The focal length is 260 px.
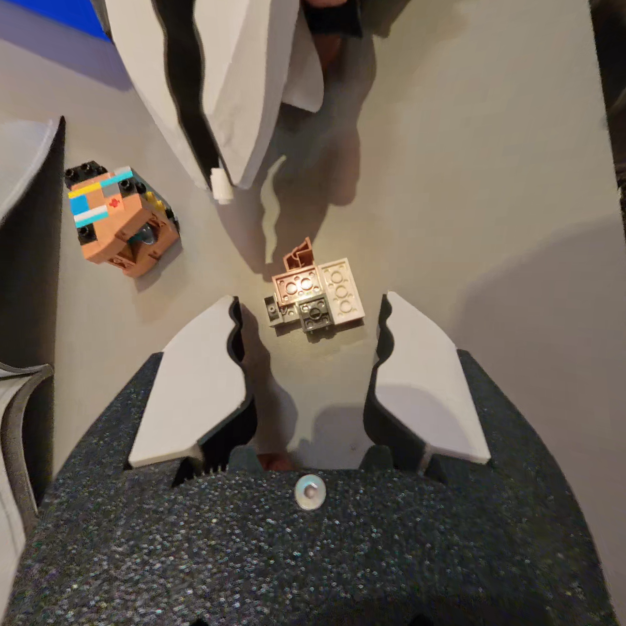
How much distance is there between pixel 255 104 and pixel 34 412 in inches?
7.46

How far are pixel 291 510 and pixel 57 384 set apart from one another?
0.552 feet

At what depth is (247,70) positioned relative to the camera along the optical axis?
0.242ft

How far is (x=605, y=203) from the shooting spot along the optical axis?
0.147 meters

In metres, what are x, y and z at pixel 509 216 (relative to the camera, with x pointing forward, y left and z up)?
(0.149, -0.111, 0.055)

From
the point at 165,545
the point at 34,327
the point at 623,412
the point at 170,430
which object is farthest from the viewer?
the point at 34,327

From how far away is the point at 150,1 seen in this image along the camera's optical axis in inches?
3.10

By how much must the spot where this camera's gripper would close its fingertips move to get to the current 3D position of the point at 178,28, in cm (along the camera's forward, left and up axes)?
(-6.1, 4.2, 8.1)

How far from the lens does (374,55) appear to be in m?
0.170

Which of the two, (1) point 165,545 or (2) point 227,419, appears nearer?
(1) point 165,545

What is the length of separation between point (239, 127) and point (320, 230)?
0.078 m

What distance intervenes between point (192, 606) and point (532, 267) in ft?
0.611

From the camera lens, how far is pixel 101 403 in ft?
0.467

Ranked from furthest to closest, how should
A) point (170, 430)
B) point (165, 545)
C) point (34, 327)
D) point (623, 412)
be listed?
point (34, 327), point (623, 412), point (170, 430), point (165, 545)

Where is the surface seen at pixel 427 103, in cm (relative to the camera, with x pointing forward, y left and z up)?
(16.3, -7.1, 13.0)

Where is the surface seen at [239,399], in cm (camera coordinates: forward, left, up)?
(7.2, 2.0, -2.4)

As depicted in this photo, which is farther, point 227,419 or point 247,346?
point 247,346

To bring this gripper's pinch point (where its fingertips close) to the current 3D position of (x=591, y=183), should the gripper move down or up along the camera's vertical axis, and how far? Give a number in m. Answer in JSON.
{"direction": "up", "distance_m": 0.065}

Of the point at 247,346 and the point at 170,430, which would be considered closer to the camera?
the point at 170,430

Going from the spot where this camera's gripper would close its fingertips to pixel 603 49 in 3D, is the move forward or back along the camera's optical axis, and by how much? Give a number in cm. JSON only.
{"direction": "forward", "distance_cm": 2.3}

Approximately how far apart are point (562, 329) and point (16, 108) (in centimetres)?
36.2

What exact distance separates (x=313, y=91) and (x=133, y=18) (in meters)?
0.062

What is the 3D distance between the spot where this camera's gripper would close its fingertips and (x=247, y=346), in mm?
45

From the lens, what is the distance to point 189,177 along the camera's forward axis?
6.40 inches

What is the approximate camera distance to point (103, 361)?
146 mm

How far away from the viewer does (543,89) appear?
160mm

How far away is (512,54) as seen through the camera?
16.5 centimetres
